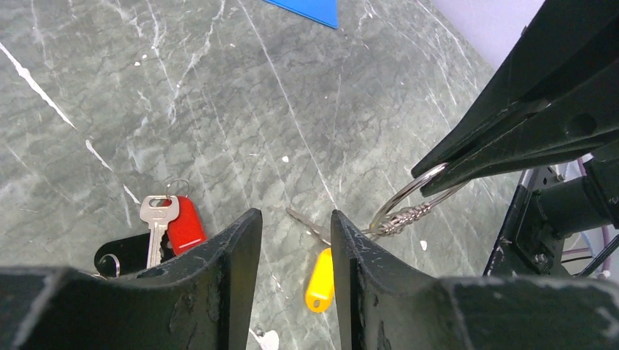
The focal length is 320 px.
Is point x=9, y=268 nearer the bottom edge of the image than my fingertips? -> Yes.
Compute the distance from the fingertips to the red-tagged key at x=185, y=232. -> Distance from the claw tips to the red-tagged key at x=185, y=232 is estimated at 0.099 m.
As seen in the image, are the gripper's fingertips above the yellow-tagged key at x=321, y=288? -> Yes.
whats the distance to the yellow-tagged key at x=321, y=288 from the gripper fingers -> Straight-line range from the fingertips to the yellow-tagged key at x=321, y=288: 0.110 m.
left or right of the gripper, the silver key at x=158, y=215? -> From the hand's current position, the silver key at x=158, y=215 is to the left.
